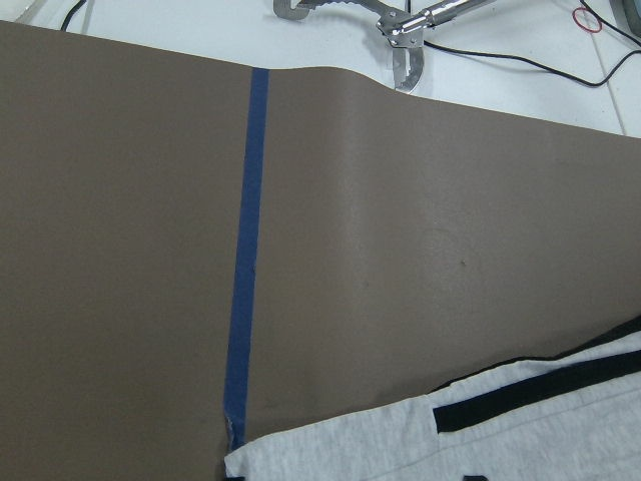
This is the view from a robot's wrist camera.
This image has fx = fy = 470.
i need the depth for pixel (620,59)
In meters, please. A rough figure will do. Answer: 0.57 m
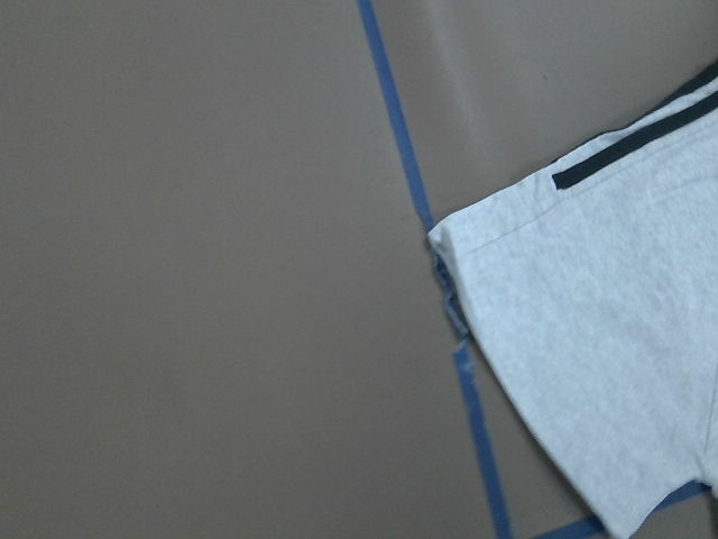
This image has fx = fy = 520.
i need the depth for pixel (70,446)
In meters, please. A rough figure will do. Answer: 0.26 m
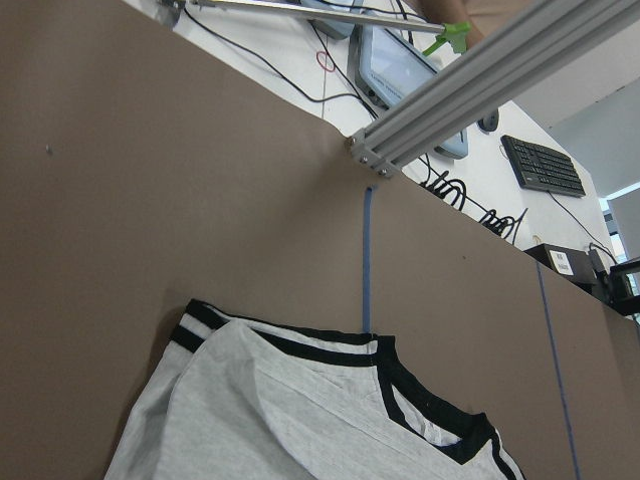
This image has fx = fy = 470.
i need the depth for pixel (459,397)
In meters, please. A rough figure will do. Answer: 0.51 m
